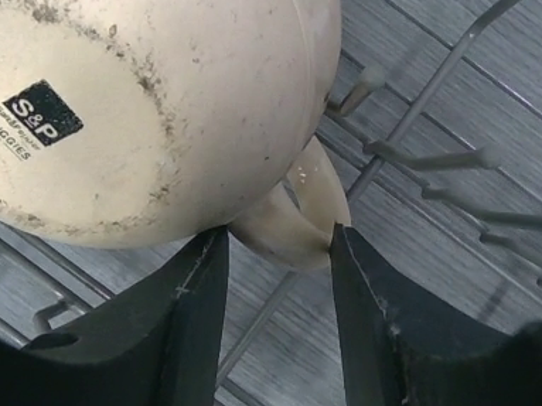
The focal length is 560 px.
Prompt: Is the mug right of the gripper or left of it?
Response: left

